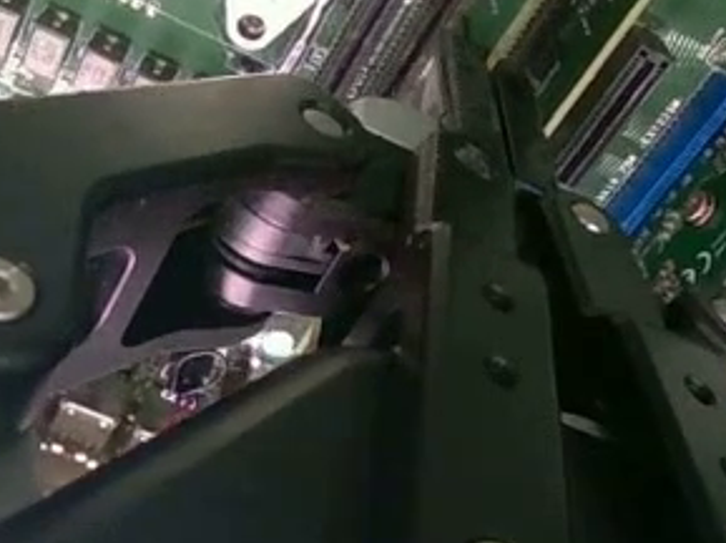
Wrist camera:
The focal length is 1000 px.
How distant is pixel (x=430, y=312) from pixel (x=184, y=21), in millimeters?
120
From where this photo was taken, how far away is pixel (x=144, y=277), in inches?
4.1
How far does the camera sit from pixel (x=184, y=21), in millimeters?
190
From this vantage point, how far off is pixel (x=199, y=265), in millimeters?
113
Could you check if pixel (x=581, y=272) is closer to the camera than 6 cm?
no
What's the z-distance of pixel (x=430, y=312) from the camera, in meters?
0.091
